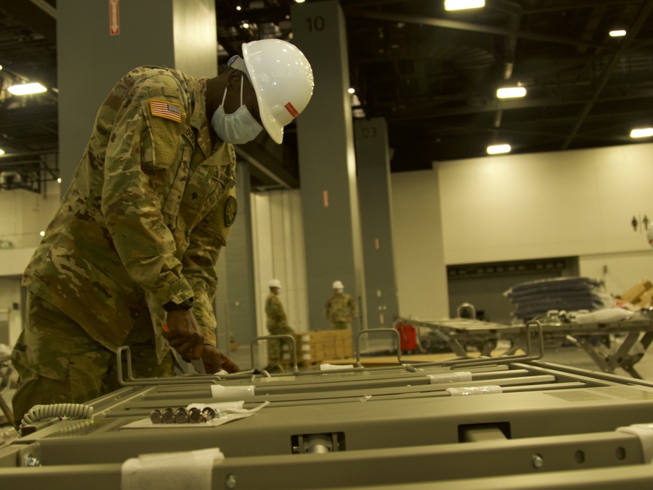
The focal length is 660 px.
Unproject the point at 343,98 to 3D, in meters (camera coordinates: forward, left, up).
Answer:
(12.00, -0.30, 2.65)

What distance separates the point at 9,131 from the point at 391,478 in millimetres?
19002

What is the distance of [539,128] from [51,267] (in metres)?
22.4

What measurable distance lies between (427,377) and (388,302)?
17359 mm

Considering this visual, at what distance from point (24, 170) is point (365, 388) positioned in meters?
19.0

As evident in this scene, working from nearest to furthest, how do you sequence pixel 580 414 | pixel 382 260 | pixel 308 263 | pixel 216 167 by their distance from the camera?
pixel 580 414
pixel 216 167
pixel 308 263
pixel 382 260

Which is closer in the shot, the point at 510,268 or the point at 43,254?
the point at 43,254

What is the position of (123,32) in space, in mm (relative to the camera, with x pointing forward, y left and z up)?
(3924, 1208, 1260)

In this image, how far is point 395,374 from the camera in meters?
2.00

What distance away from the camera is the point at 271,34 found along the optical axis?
15.2m

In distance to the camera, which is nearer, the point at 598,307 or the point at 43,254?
the point at 43,254

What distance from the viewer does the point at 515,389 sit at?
156 cm

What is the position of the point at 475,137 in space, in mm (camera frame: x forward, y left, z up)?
(23820, -5317, 3852)

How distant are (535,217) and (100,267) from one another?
70.9 feet

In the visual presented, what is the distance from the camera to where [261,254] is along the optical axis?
23696 mm

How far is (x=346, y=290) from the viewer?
12.3m

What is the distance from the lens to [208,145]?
101 inches

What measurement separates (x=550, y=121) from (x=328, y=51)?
12004 mm

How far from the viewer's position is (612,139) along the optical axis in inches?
903

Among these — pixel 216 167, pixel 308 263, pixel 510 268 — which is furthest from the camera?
pixel 510 268

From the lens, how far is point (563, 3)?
1401 cm

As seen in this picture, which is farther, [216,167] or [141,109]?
[216,167]

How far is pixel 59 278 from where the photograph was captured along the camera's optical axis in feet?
7.63
